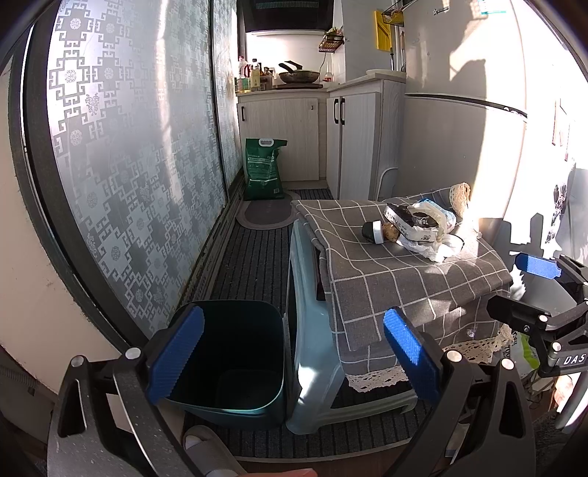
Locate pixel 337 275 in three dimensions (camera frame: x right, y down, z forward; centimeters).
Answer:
(4.5, 3.2, 21.6)

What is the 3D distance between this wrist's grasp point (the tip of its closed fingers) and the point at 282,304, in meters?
0.666

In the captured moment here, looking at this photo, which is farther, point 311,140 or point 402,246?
point 311,140

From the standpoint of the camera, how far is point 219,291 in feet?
2.710

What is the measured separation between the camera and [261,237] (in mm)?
1123

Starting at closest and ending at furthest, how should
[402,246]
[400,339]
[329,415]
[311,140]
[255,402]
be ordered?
1. [400,339]
2. [402,246]
3. [329,415]
4. [255,402]
5. [311,140]

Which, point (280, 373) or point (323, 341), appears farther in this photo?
point (280, 373)

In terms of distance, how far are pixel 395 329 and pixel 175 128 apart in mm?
739

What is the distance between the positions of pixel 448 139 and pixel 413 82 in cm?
22.1

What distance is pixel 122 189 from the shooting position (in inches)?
14.13

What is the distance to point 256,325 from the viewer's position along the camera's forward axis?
17.85 inches

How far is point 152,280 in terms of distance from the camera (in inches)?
18.59

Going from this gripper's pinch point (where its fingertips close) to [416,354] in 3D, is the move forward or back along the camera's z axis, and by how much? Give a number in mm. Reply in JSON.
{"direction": "back", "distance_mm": 58}

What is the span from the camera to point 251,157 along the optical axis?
54.52 inches

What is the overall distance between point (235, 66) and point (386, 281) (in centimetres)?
175.9

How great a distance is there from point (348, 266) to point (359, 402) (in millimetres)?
299

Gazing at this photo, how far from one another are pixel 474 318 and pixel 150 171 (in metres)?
0.701

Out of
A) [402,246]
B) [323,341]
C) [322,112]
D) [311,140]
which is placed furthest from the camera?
[311,140]

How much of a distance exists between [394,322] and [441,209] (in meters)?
0.304

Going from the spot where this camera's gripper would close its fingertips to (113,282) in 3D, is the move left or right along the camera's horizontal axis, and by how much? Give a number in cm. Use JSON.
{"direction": "left", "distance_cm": 34.2}

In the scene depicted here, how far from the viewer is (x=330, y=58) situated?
1.384 m

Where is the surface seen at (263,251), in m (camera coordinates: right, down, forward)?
(-0.128, 0.040, 1.020)

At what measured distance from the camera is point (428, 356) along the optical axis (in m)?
0.065

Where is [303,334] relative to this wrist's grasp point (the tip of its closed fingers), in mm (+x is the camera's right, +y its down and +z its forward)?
(14, 74, 123)

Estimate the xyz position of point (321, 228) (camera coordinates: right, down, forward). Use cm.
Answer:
(3.6, -1.8, 27.5)

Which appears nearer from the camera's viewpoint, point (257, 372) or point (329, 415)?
point (329, 415)

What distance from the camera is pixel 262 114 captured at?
4.240 feet
